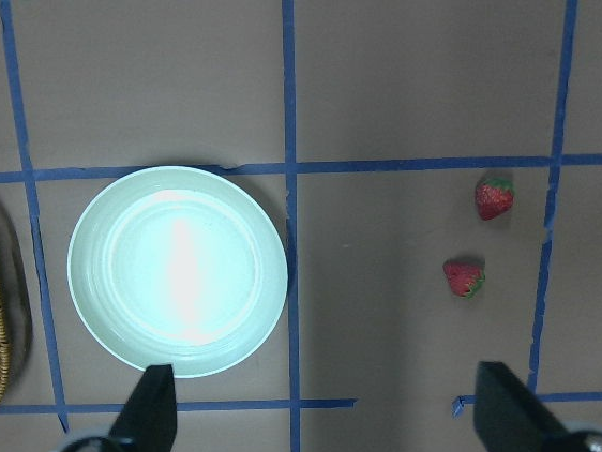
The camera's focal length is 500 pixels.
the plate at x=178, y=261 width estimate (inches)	8
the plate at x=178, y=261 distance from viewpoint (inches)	18
